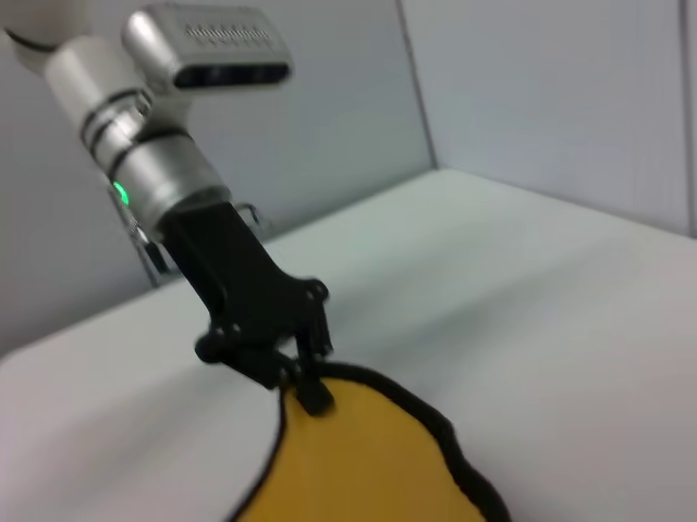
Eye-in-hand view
**Distance of the surface at (x=180, y=368) from camera < 260 mm? (yes/no)**
no

**camera to the surface at (x=619, y=101) distance pls
No need to be exact.**
Close to 587 mm.

**Which one is closer to the lens, the surface at (x=579, y=148) or the surface at (x=644, y=72), in this image?**
The surface at (x=644, y=72), by the look of it.

